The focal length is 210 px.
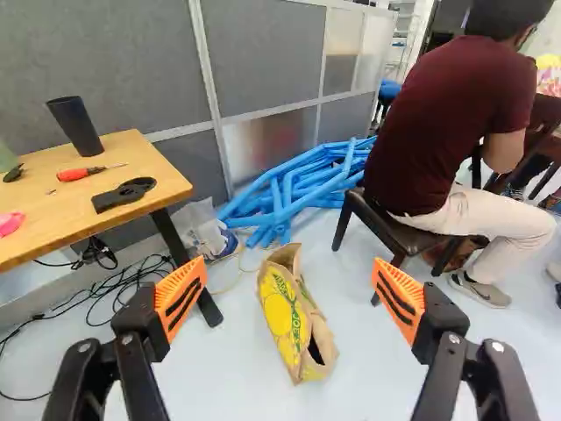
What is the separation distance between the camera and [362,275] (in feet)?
3.882

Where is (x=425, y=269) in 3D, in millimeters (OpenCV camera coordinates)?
(801, 298, 1216)

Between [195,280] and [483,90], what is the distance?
0.815 metres

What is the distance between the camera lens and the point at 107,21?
69.9 centimetres

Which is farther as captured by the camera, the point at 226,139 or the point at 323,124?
the point at 323,124

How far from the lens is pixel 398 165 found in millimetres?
746

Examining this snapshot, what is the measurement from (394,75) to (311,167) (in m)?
6.418

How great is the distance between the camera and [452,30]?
497.7cm

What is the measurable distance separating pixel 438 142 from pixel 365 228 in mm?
893

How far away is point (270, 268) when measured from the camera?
0.890 meters

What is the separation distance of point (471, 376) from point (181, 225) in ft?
3.944

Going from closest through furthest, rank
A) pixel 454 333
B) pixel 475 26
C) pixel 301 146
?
pixel 454 333, pixel 475 26, pixel 301 146

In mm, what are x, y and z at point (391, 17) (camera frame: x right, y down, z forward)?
(844, -1636, 1670)

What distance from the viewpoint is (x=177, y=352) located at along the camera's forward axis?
0.888 m

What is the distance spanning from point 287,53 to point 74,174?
4.034 ft

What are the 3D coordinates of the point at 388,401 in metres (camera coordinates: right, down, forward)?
(0.376, 0.682, 0.768)

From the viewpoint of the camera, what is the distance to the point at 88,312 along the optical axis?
1006 mm

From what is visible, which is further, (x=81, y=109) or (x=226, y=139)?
(x=226, y=139)

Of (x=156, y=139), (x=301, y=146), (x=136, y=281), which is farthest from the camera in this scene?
(x=301, y=146)

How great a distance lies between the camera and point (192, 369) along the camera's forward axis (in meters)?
0.841

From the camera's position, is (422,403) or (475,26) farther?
(475,26)

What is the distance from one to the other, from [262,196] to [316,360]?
1.077m

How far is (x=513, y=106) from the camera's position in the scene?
0.548m
